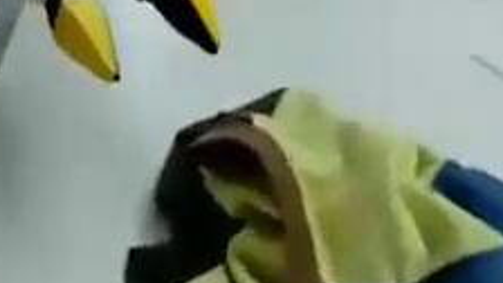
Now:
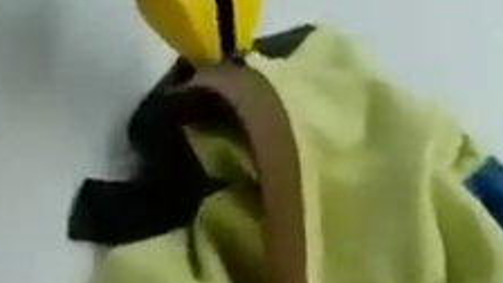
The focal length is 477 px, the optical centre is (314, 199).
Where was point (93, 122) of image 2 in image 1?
[122, 204]
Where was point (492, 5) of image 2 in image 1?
[436, 18]
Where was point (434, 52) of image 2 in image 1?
[390, 78]
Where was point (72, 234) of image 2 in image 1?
out of view
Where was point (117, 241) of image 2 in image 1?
out of view
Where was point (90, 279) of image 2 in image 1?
out of view
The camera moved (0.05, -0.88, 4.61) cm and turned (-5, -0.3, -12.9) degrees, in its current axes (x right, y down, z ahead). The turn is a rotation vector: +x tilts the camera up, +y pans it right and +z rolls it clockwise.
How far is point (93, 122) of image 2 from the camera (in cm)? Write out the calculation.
Same point in image 1: (122, 204)
Lens distortion: too large to triangulate
Depth ≈ 20.4 cm
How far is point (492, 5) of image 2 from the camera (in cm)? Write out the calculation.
Same point in image 1: (436, 18)
Lens distortion: too large to triangulate
Depth ≈ 65.4 cm
